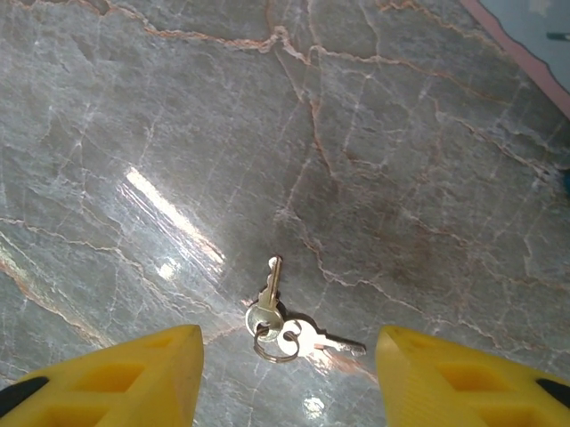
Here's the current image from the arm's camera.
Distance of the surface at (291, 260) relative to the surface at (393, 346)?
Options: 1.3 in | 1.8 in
1.8 in
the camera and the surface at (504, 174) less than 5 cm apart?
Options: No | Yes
No
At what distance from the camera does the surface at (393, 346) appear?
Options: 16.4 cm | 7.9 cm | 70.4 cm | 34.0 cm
7.9 cm
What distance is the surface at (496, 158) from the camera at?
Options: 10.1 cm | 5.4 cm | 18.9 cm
10.1 cm
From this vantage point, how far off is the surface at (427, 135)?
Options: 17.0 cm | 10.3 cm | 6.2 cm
10.3 cm
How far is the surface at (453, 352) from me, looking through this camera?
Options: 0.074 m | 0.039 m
0.074 m
